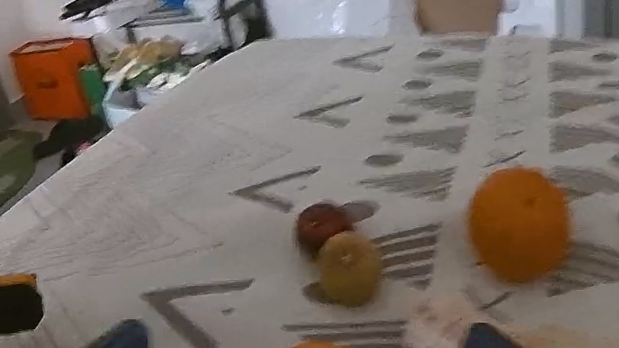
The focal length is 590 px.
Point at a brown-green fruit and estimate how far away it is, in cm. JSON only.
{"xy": [350, 263], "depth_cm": 22.0}
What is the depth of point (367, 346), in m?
0.207
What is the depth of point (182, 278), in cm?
25.3
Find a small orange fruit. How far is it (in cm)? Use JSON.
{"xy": [521, 217], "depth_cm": 20.5}
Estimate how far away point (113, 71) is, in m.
1.955
